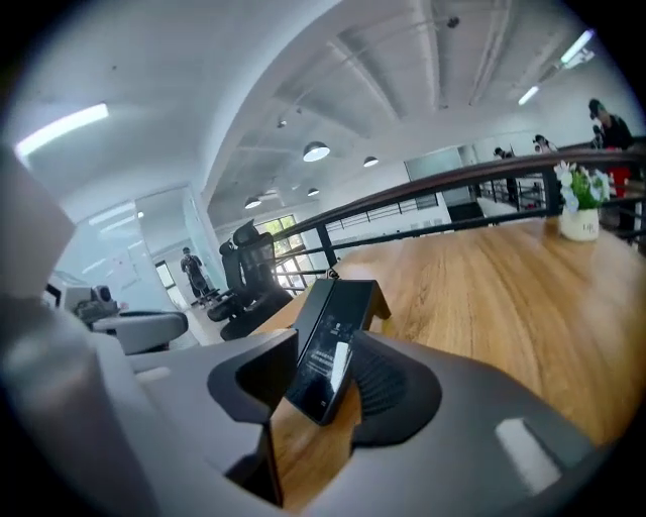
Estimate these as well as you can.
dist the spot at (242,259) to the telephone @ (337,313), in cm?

134.4

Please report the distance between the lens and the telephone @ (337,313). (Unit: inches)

8.2

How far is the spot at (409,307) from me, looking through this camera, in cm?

26.7

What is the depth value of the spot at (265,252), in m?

1.156

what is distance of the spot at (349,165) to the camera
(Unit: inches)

214.3

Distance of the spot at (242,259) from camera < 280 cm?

yes

